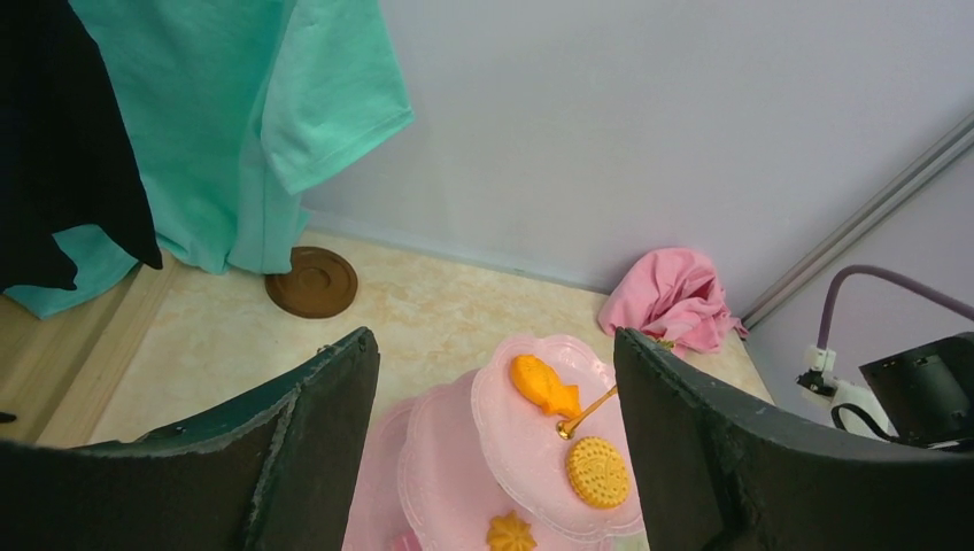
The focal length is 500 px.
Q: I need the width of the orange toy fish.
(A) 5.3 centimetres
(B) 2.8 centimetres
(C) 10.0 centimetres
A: (B)
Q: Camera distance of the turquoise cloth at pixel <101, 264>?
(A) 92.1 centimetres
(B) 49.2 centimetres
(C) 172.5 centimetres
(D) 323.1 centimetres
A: (B)
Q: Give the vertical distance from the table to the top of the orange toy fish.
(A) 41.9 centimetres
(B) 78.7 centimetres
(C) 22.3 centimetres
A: (C)
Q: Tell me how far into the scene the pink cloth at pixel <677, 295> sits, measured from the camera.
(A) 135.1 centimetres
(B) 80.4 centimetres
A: (B)
